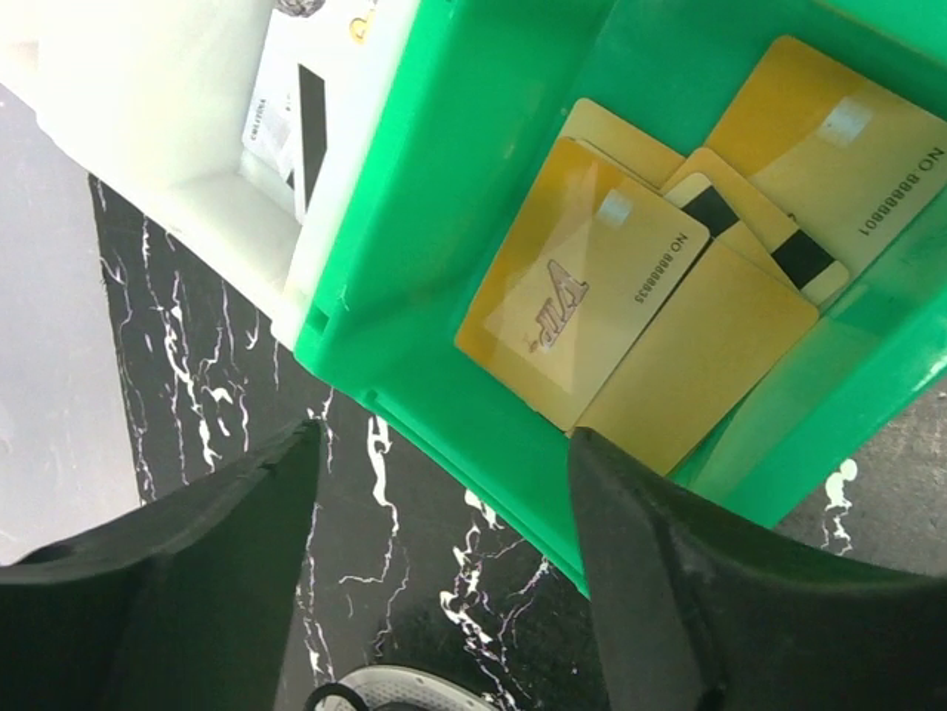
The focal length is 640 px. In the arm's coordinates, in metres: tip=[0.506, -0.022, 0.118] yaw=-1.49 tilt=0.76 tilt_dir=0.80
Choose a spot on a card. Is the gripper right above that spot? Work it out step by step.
Card: pixel (842, 151)
Going straight down, the gripper lands at: (572, 347)
Error right in the picture: about 0.068 m
Error up in the picture: about 0.064 m
Picture right, in the arm's axes = (cos(yaw), sin(yaw)) = (cos(-1.49), sin(-1.49)) = (0.081, -0.997)
Picture up, in the arm's axes = (-sin(yaw), cos(yaw)) = (0.997, 0.081)
Move = error right * picture right + error up * picture up = 0.068 * (0.081, -0.997) + 0.064 * (0.997, 0.081) = (0.069, -0.063) m
Target = tip + move = (0.506, -0.022) + (0.069, -0.063) = (0.575, -0.085) m
Length of the move = sqrt(0.069^2 + (-0.063)^2) = 0.093 m
Lined up (within 0.02 m)? 0.093 >= 0.02, so no
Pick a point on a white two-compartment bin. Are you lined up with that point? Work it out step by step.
White two-compartment bin: pixel (132, 70)
Going straight down, the gripper lands at: (572, 347)
Error right in the picture: about -0.142 m
Error up in the picture: about 0.088 m
Picture right, in the arm's axes = (cos(yaw), sin(yaw)) = (cos(-1.49), sin(-1.49)) = (0.081, -0.997)
Picture up, in the arm's axes = (-sin(yaw), cos(yaw)) = (0.997, 0.081)
Move = error right * picture right + error up * picture up = -0.142 * (0.081, -0.997) + 0.088 * (0.997, 0.081) = (0.076, 0.149) m
Target = tip + move = (0.506, -0.022) + (0.076, 0.149) = (0.582, 0.127) m
Length of the move = sqrt(0.076^2 + 0.149^2) = 0.167 m
Lined up (within 0.02 m)? 0.167 >= 0.02, so no
